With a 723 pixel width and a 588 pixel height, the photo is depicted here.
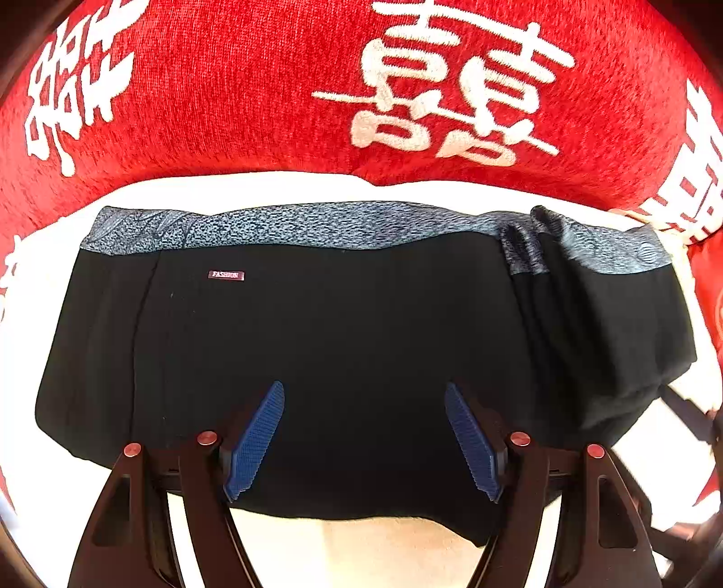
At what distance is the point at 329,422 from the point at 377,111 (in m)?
0.202

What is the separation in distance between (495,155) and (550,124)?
56 millimetres

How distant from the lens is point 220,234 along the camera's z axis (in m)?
0.155

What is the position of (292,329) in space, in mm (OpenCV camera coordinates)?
(-40, 12, 153)

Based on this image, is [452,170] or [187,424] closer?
[187,424]

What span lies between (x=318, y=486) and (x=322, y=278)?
117 millimetres

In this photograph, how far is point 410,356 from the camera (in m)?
0.153

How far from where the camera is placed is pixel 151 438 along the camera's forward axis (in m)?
0.112

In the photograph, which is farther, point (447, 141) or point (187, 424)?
point (447, 141)

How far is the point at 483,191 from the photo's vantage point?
0.669ft

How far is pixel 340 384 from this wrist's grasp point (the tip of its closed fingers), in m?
0.019

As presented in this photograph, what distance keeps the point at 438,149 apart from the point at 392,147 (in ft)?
0.115

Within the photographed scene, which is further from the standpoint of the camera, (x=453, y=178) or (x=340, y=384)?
(x=453, y=178)

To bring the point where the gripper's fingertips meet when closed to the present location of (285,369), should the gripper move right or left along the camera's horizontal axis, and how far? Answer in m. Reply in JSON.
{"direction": "left", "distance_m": 0.042}

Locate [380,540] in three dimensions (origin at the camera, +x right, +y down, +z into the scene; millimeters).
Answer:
(11, 145, 129)

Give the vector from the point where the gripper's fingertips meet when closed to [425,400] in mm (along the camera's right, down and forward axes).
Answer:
(34, 15, 13)

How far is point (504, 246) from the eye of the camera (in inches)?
6.49

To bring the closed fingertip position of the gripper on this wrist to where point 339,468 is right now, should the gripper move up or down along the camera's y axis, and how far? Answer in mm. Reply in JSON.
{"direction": "down", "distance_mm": 48}

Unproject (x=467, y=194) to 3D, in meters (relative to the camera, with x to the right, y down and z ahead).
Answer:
(0.085, -0.092, 0.203)

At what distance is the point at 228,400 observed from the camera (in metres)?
0.132

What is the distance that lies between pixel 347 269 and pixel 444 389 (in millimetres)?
90

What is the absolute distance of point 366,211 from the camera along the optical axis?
176mm

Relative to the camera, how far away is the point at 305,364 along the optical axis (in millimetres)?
147

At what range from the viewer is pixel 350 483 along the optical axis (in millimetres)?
124

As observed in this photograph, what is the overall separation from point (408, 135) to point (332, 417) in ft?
0.636
